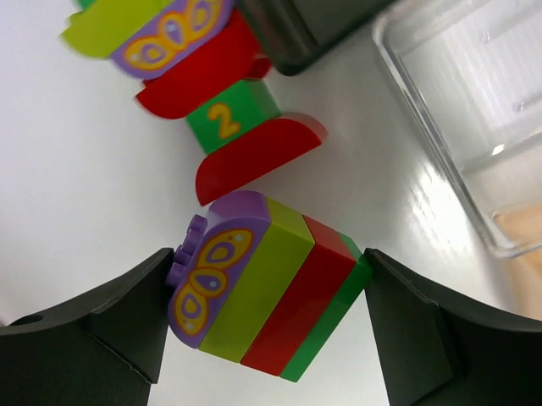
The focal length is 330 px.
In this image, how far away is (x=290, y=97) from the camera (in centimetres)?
16.0

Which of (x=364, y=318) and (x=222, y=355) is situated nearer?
(x=222, y=355)

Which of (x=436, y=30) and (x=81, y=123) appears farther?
(x=81, y=123)

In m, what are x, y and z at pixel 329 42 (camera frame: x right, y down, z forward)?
(0.014, -0.046, 0.092)

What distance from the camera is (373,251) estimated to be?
0.137 metres

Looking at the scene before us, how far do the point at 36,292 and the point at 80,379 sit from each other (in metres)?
0.226

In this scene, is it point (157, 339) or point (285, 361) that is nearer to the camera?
point (157, 339)

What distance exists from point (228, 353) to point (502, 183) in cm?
14.4

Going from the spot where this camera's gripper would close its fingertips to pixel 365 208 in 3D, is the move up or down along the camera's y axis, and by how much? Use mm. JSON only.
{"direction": "up", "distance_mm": 21}

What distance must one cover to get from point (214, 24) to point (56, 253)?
7.62 inches

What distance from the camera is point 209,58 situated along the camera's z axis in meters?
0.132

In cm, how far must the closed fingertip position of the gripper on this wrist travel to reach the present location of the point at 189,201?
6.8

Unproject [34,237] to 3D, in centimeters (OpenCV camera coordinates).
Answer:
(-16.8, 2.1, 22.8)

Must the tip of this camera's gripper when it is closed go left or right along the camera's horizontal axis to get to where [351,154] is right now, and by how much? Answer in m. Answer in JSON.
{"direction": "right", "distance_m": 0.039}

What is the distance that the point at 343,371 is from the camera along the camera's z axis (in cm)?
20.9

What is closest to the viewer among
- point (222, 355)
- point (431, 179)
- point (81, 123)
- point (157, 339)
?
point (157, 339)

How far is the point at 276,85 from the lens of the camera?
0.159m

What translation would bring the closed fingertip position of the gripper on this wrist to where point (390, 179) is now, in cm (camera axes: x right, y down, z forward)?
(5.8, -3.5, 1.4)

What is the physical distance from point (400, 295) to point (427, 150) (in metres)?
0.080

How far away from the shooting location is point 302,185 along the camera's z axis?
0.174 m

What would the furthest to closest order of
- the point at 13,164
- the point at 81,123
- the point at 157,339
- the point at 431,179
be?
1. the point at 13,164
2. the point at 81,123
3. the point at 431,179
4. the point at 157,339

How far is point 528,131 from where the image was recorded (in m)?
0.143

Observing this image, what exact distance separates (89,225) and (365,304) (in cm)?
17.9

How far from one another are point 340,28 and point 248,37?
0.153ft

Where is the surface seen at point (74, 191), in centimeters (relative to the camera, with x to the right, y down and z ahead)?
(-12.7, -1.0, 20.7)

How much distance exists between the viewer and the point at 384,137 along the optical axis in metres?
0.157

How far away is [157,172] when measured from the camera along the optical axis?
0.621 ft
